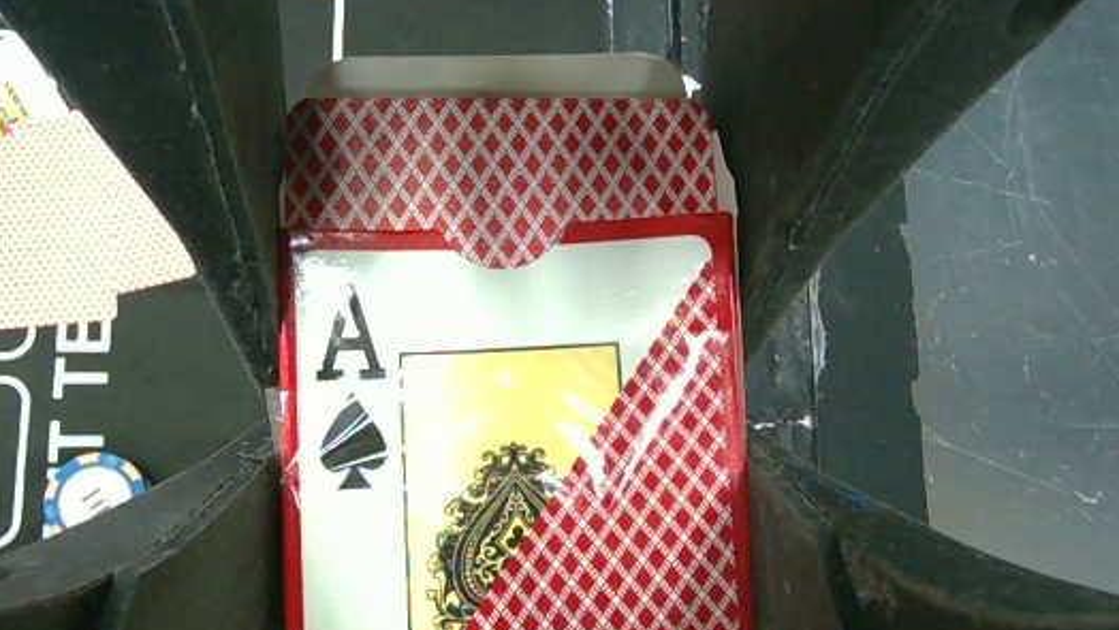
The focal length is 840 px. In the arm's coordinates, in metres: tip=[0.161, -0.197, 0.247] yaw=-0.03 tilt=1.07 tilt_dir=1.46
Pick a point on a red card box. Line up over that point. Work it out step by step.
Red card box: at (652, 613)
Where the gripper would land: (518, 429)
Offset right in the picture ≈ 0.000 m
Offset up in the picture ≈ -0.021 m
Picture right, in the arm's axes = (cos(yaw), sin(yaw)) = (cos(-0.03), sin(-0.03)) = (1.000, -0.030)
Picture up, in the arm's axes = (-sin(yaw), cos(yaw)) = (0.030, 1.000)
Move = offset right * picture right + offset up * picture up = 0.000 * (1.000, -0.030) + (-0.021) * (0.030, 1.000) = (-0.001, -0.021) m
New position = tip + move = (0.161, -0.197) + (-0.001, -0.021) = (0.160, -0.218) m
Distance to move = sqrt((-0.001)^2 + (-0.021)^2) = 0.021 m
Lined up to begin with (within 0.02 m)? 0.021 >= 0.02, so no
